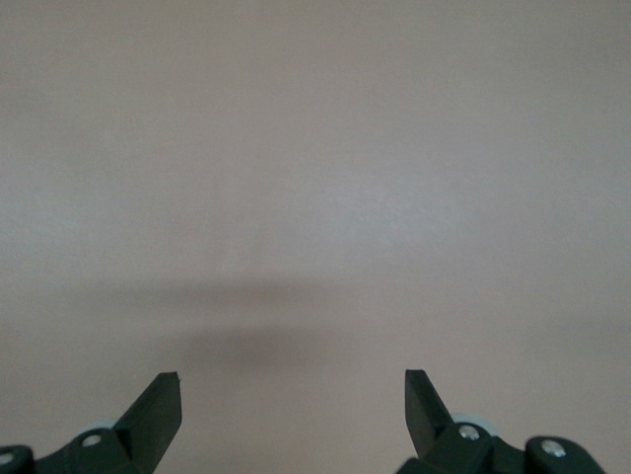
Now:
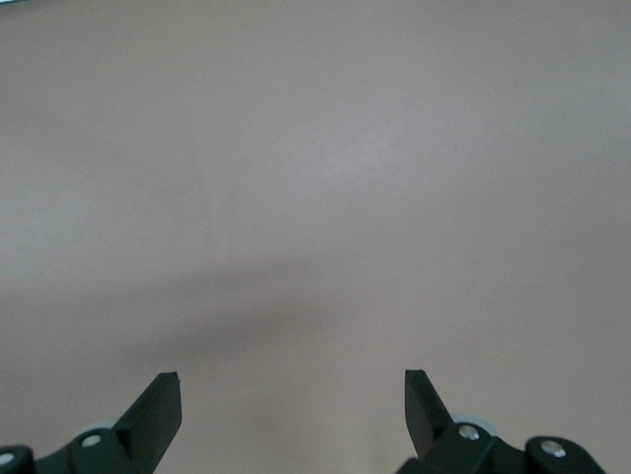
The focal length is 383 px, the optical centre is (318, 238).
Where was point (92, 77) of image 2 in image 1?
[103, 70]
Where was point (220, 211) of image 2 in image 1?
[231, 268]
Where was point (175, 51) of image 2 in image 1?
[215, 56]
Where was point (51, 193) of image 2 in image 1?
[18, 205]
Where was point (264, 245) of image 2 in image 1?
[281, 323]
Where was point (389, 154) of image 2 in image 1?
[468, 232]
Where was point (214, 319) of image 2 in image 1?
[194, 411]
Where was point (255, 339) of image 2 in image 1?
[245, 449]
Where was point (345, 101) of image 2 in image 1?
[421, 153]
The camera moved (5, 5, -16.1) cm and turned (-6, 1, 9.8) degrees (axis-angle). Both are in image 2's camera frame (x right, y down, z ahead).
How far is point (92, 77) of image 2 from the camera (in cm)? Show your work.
Same point in image 1: (103, 70)
Lens distortion: small
Corrected for the turn = (103, 70) rotated by (6, -1, -9.8) degrees = (53, 61)
Parallax in x = 53 - 92 = -39 px
Pixels from centre = 53 - 318 = -265 px
Depth = (focal length · move right - pixels from centre · move ahead) / parallax = (383 · 5 - (-265) · (-16.1)) / (-39) = (1915 - 4266.5) / (-39) = -2351.5 / (-39) = 60.3 cm
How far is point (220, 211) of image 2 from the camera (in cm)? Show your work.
Same point in image 1: (231, 268)
Lens distortion: small
Corrected for the turn = (231, 268) rotated by (6, -1, -9.8) degrees = (227, 243)
Parallax in y = 243 - 211 = 32 px
Pixels from centre = 243 - 238 = 5 px
Depth = (focal length · move down - pixels from centre · move ahead) / parallax = (383 · 5 - 5 · (-16.1)) / 32 = (1915 - (-80.5)) / 32 = 1995.5 / 32 = 62.4 cm
